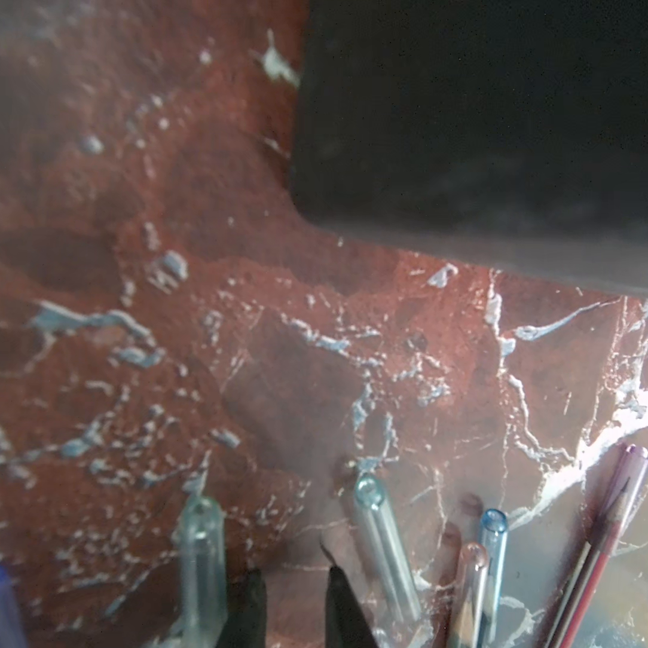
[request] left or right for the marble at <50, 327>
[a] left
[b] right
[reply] a
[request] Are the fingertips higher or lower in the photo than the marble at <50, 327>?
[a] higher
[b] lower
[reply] b
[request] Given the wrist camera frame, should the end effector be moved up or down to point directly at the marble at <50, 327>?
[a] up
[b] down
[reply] a
